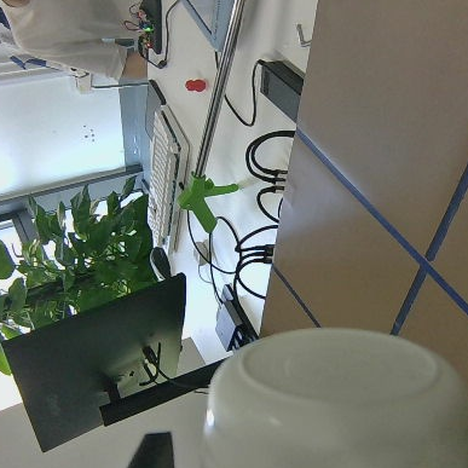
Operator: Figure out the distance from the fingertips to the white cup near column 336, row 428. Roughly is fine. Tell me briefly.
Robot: About 5 centimeters straight-line.
